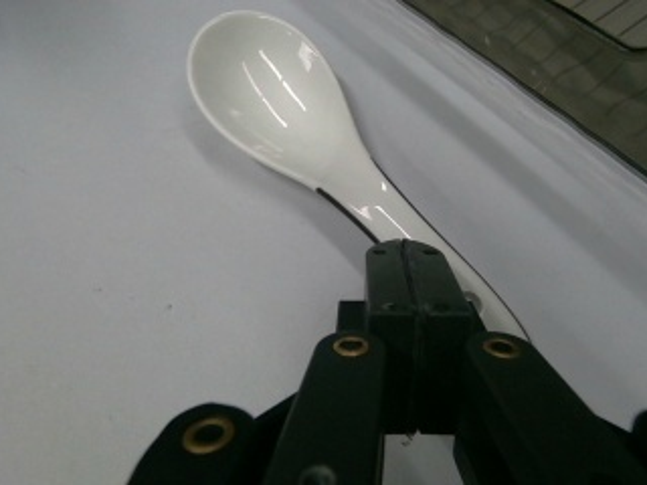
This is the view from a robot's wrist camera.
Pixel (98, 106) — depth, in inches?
6.4 inches
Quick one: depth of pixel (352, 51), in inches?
6.3 inches
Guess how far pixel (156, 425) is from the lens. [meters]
0.110 meters
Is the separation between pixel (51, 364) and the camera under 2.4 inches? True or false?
false
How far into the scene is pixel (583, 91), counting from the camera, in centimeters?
12.2 centimeters
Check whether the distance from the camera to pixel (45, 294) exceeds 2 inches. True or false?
true
